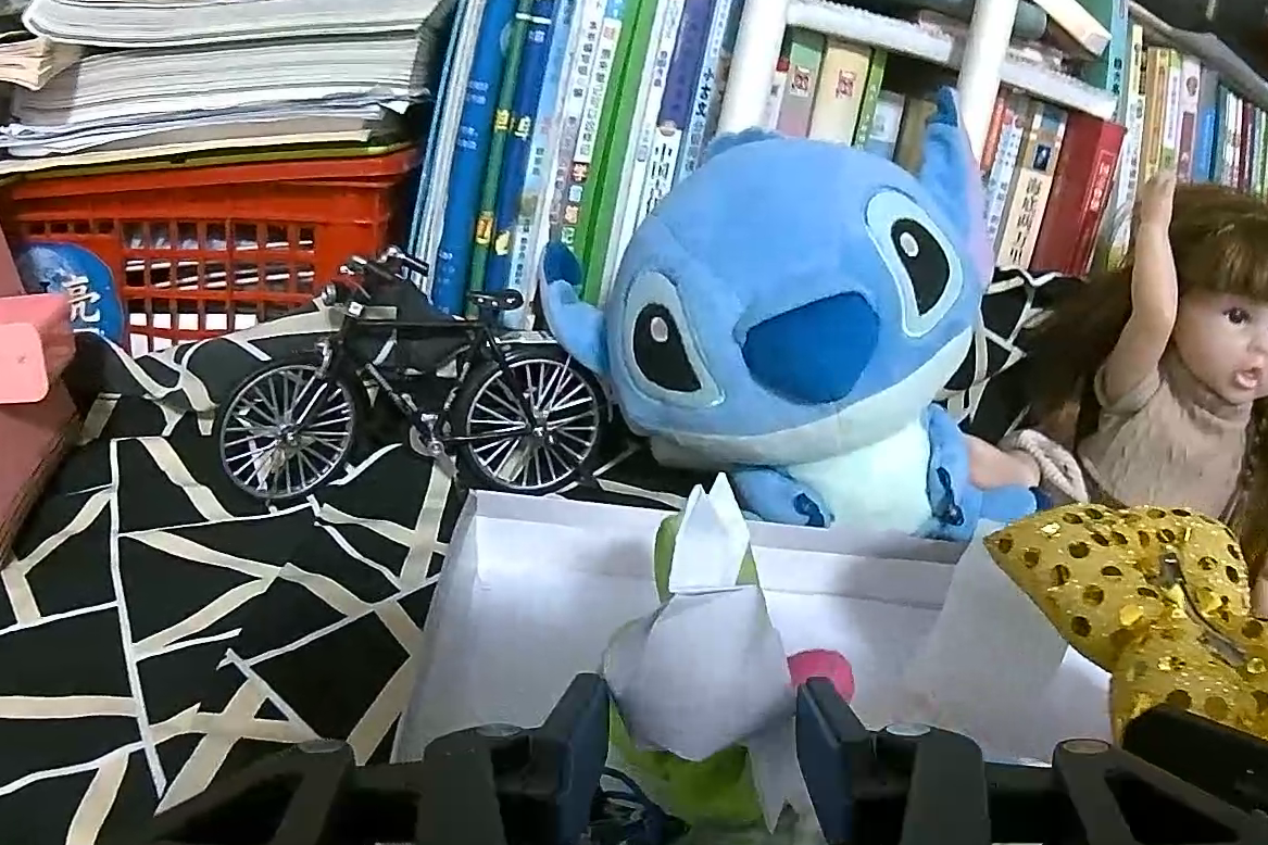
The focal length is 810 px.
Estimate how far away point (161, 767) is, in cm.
18.3
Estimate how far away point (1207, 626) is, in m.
0.171
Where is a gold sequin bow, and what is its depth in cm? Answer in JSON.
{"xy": [1144, 591], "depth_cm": 18.3}
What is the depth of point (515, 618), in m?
0.276
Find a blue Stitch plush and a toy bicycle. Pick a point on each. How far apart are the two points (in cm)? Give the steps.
Blue Stitch plush: pixel (781, 326), depth ≈ 26.0 cm
Toy bicycle: pixel (516, 414), depth ≈ 34.9 cm
Offset in the image plane ≈ 11.0 cm
Depth offset = 34.9 - 26.0 = 8.9 cm
Distance = √(offset in the image plane² + depth offset²) = √(11.0² + 8.9²) = 14.1 cm
